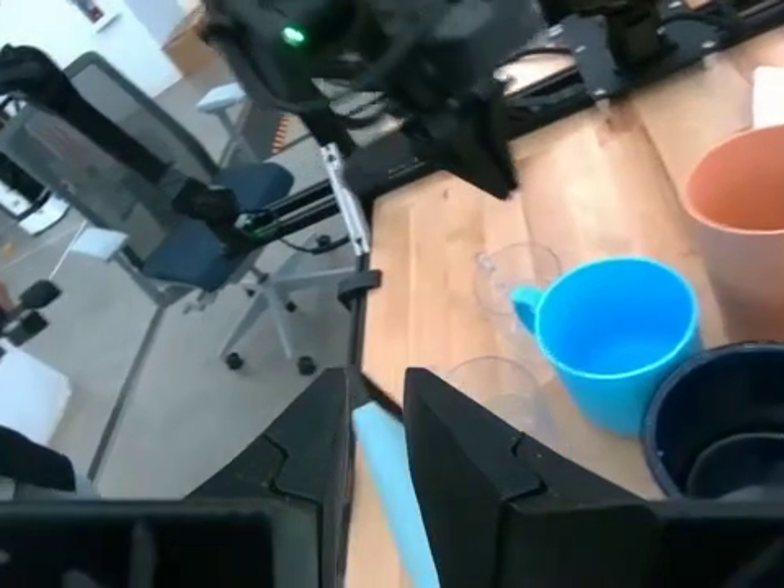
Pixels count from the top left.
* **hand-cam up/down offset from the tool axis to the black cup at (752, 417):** down 10 cm
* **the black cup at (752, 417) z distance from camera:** 28 cm
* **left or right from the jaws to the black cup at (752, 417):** right
